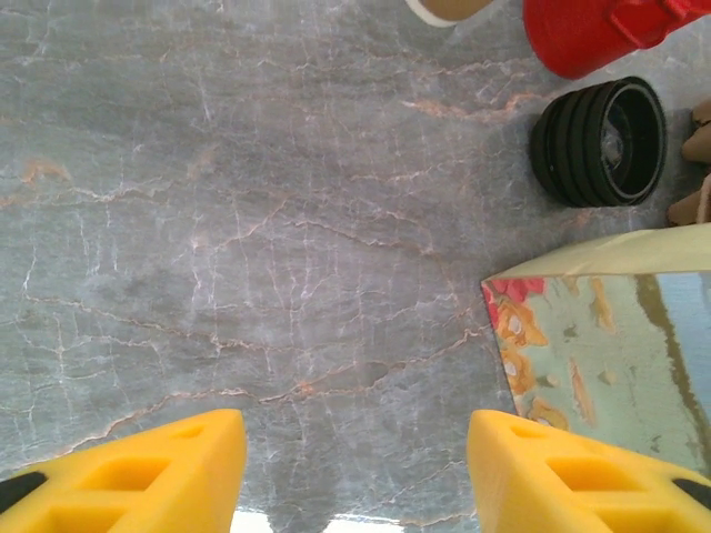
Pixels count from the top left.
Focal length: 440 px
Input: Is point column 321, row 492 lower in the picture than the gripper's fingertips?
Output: yes
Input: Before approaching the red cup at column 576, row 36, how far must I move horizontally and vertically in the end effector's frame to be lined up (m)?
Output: 0.163 m right / 0.087 m up
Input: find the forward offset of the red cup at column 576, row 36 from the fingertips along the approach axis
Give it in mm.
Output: 299 mm
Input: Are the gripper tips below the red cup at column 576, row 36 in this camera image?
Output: yes
